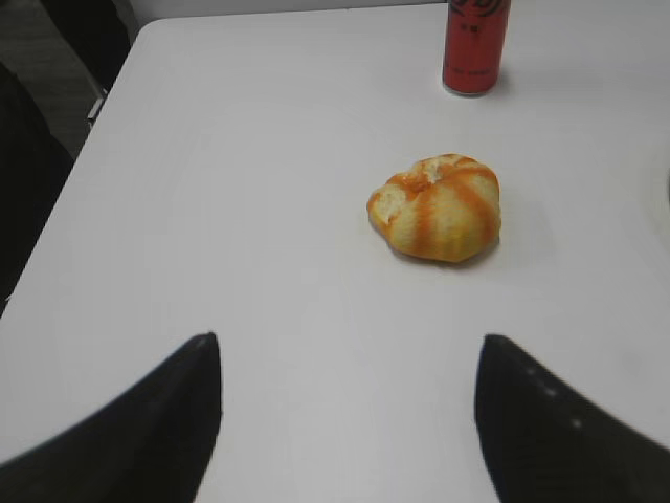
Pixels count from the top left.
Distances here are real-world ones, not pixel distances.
* **distance from the spot at 345,166 to the spot at 199,373:** 0.390 meters
* **the spot at 470,330 camera depth:** 0.372 meters
* **nearer of the spot at 345,166 and the spot at 485,301:** The spot at 485,301
